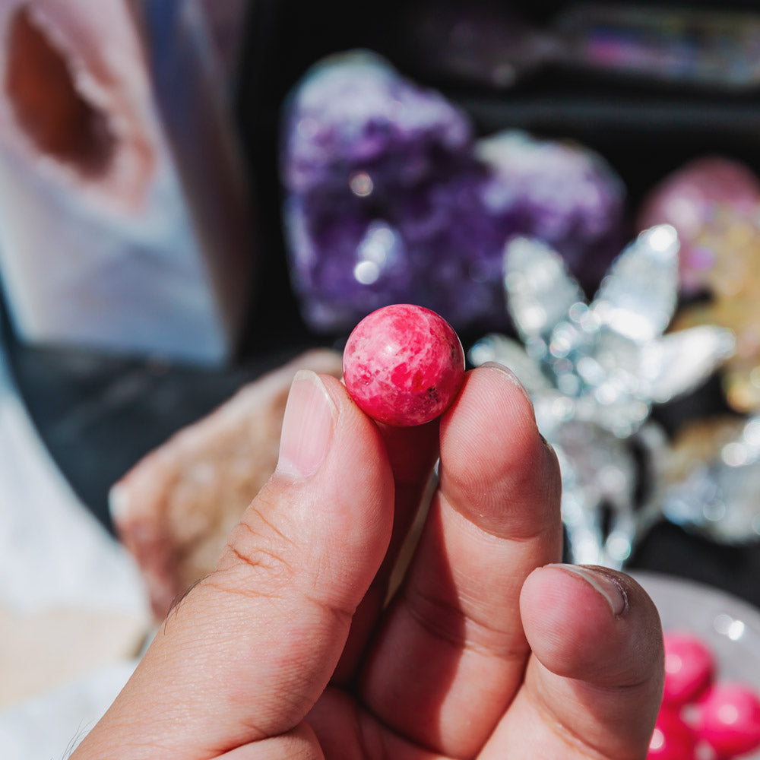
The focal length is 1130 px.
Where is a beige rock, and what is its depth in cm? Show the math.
Pixel: (204, 482)
Edges: (140, 566), (320, 349)
Size in pixels = √((320 - 140)² + (566 - 349)²) = 282 px
Physical size ≈ 6.1 cm
Distance from the camera = focal length · physical size / size in pixels = 1130 · 6.1 / 282 = 24.4 cm
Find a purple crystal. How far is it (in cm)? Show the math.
Pixel: (410, 201)
Edges: (282, 157), (601, 269)
Size in pixels = √((601 - 282)² + (269 - 157)²) = 338 px
Physical size ≈ 8.4 cm
Distance from the camera = focal length · physical size / size in pixels = 1130 · 8.4 / 338 = 28.1 cm
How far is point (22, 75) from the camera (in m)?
0.253
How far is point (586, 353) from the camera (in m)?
0.257
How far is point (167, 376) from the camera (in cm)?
29.9
